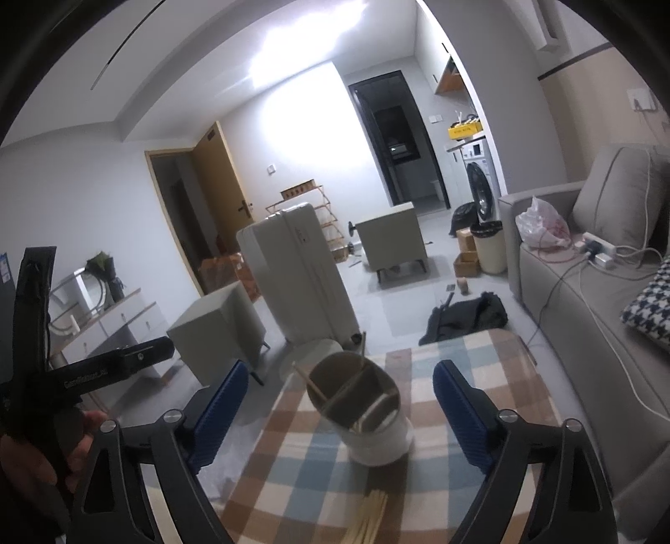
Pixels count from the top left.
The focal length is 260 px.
### Find out if the holder at [369, 419] is farther than 3 feet from the camera
Yes or no?
no

### Give the depth of the spot at [397, 75] relative to the camera. (Unit: feet)
About 7.8 feet.

### Work out how far the spot at [288, 97] is from the camera's viewpoint. (Unit: feet)
That's 7.5 feet.

### How far from the camera would you say the spot at [319, 164] is? (Unit: feet)
Around 8.5 feet.

### What is the depth value of the spot at [205, 214]? (Unit: feet)
Depth: 10.1 feet.

### Depth of the spot at [443, 95] from the viewer? (Unit: feet)
7.8 feet or so.

### Hey, which is nearer the camera, the spot at [181, 111] or the spot at [516, 281]?
The spot at [516, 281] is in front.

